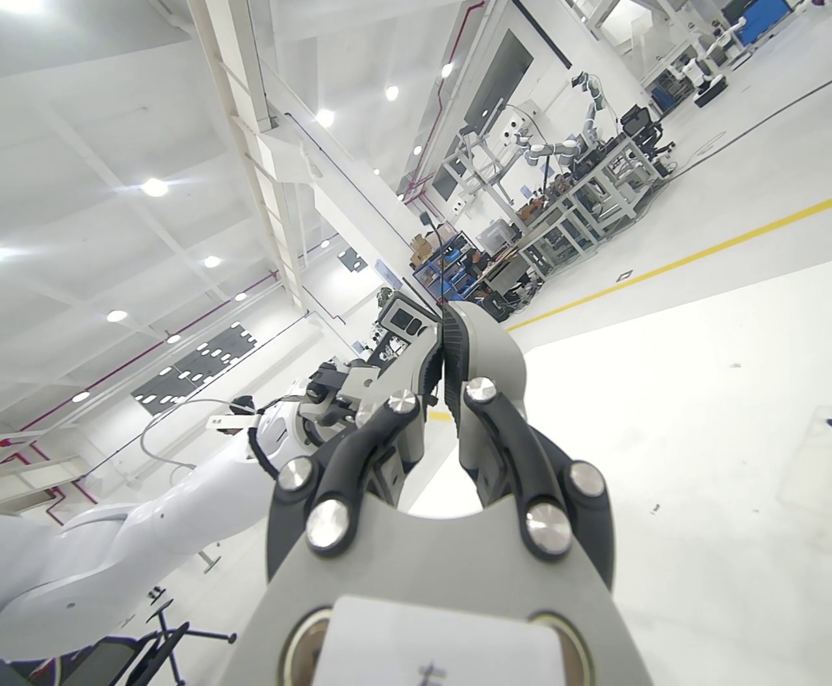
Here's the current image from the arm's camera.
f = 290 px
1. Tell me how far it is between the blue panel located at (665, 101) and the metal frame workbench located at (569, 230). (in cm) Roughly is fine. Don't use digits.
four hundred thirty-one centimetres
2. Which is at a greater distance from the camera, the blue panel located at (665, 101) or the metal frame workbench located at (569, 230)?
the blue panel
